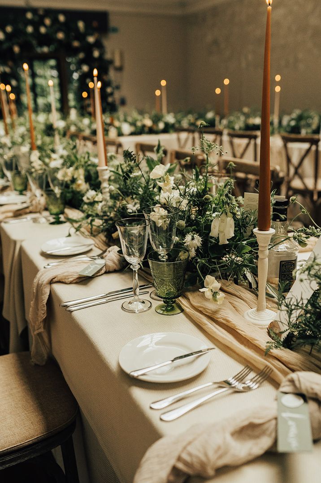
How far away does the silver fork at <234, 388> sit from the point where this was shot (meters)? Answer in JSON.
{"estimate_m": 1.06}
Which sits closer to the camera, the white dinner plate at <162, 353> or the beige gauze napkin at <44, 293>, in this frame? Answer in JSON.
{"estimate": "white dinner plate"}
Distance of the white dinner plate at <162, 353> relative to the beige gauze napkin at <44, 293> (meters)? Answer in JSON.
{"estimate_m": 0.39}
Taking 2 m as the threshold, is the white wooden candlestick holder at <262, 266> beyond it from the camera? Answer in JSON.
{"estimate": false}
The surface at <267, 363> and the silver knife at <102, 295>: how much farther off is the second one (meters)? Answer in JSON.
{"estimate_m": 0.29}
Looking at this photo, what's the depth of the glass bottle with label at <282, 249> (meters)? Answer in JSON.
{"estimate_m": 1.32}
